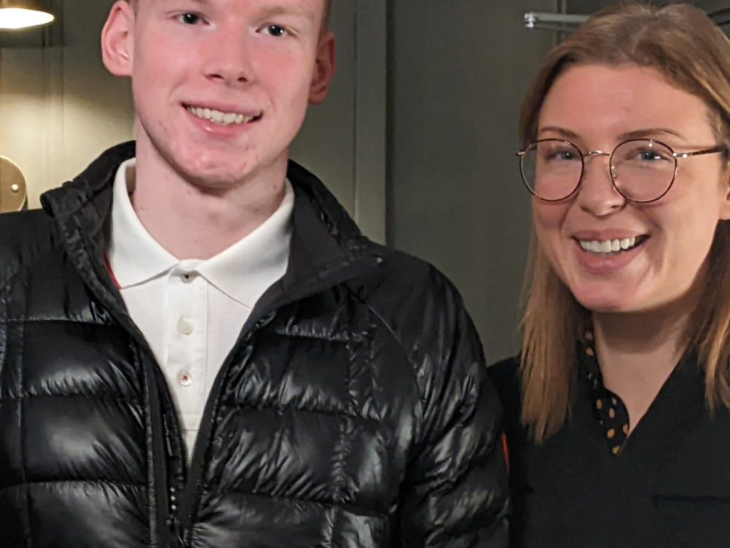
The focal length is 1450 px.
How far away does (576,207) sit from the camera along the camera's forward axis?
143 cm

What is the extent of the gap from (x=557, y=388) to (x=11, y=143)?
1998 millimetres

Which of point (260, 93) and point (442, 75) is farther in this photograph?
point (442, 75)

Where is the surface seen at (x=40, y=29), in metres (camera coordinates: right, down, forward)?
(-0.72, -0.55, 3.20)

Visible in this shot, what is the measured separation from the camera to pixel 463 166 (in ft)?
6.28

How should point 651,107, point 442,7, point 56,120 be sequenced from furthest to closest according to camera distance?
point 56,120, point 442,7, point 651,107

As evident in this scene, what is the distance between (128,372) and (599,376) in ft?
1.54

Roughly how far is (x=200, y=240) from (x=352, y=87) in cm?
183

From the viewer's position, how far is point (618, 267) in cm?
141

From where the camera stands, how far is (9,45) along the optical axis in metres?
3.19

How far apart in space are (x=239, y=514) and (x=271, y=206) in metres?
0.33

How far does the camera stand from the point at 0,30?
10.4 feet

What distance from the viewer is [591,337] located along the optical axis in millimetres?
1471

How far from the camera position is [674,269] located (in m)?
1.38

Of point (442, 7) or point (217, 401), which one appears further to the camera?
point (442, 7)

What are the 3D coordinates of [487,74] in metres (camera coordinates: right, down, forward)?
(0.15, -0.24, 1.83)

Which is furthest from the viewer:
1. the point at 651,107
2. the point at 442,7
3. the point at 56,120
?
the point at 56,120

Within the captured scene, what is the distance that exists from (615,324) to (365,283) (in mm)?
262

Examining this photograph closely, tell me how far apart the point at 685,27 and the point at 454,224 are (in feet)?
1.90

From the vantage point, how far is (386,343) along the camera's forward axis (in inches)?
58.9

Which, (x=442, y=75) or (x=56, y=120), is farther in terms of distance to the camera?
(x=56, y=120)

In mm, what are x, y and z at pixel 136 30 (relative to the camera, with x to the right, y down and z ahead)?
(-235, -250, 1486)

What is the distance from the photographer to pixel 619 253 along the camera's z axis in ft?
4.62
